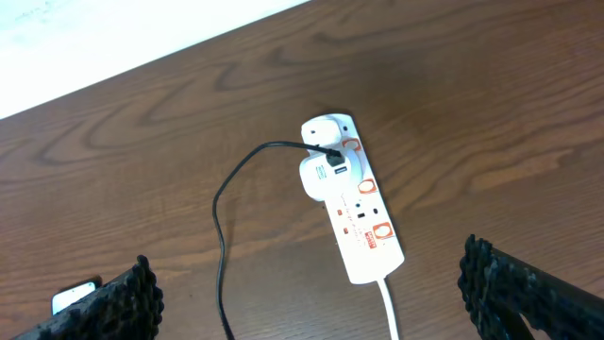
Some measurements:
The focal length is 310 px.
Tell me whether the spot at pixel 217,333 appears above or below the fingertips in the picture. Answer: below
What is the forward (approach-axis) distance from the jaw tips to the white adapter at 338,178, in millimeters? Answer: about 230 mm
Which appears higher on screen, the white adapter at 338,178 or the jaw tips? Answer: the white adapter at 338,178
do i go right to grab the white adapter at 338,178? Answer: yes
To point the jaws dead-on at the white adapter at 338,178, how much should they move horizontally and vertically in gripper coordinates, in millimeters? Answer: right: 41 mm and down: 79 mm
